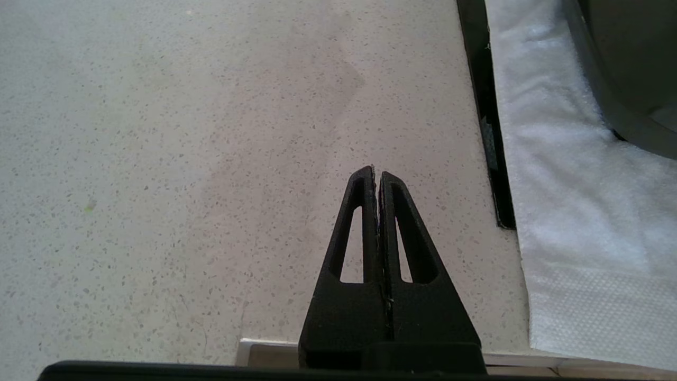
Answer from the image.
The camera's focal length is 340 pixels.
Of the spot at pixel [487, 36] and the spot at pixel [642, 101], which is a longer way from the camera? Between the spot at pixel [487, 36] and the spot at pixel [642, 101], the one lying at greater depth is the spot at pixel [487, 36].
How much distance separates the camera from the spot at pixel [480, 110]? The estimated depth of the spot at pixel [480, 110] from the camera is 324 millimeters.
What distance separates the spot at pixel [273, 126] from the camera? Measured from the camera, the spot at pixel [273, 126] is 308 millimeters away.
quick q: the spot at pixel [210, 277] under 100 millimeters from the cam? no
